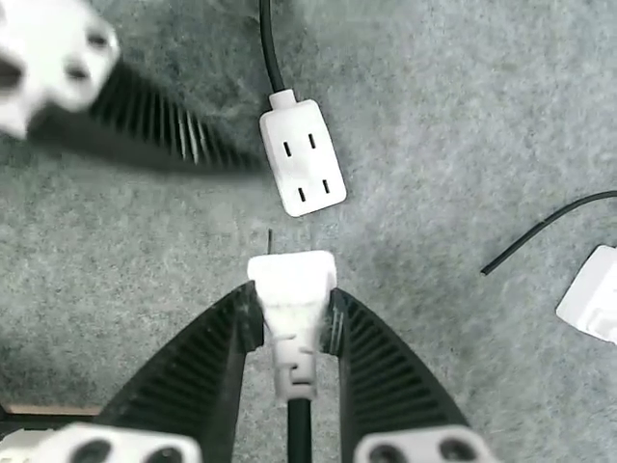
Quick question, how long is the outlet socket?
0.056 m
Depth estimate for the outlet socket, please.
0.197 m
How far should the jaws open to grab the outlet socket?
0.030 m
